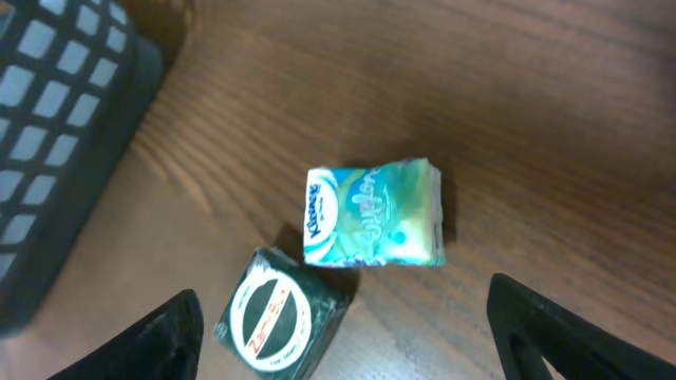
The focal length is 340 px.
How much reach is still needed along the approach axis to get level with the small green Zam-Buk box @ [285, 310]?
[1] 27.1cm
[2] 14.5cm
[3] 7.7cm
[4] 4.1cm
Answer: [3]
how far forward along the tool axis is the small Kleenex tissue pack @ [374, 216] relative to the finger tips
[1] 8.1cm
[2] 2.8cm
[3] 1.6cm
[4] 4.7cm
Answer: [1]
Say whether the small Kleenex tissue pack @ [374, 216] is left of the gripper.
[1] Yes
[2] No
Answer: [2]
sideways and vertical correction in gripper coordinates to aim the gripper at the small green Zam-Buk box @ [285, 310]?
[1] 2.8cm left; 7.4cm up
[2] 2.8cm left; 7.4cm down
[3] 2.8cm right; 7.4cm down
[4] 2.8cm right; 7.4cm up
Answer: [2]
